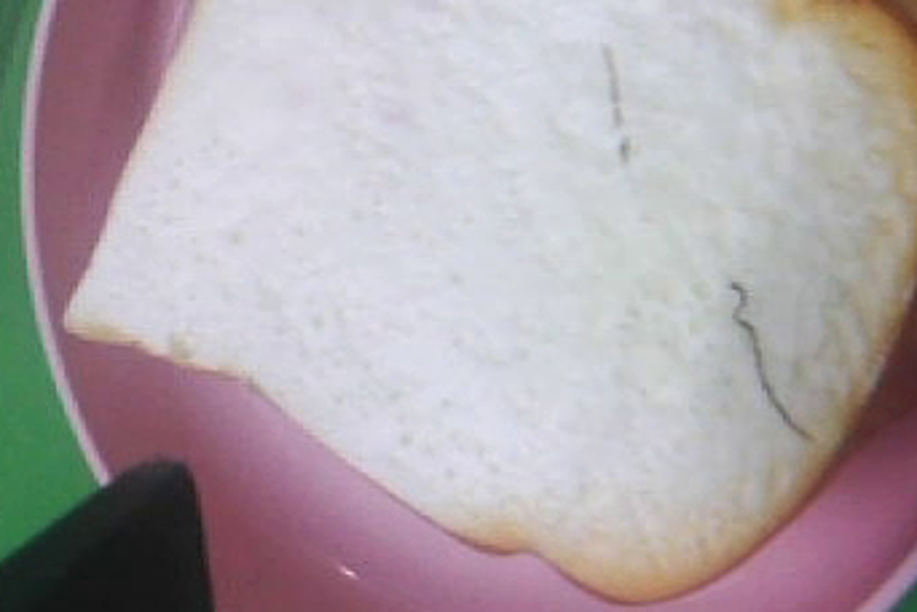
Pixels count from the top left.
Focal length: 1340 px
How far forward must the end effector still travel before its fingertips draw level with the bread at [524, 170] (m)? about 0.092 metres
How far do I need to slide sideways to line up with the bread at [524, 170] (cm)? 1.7 centimetres left
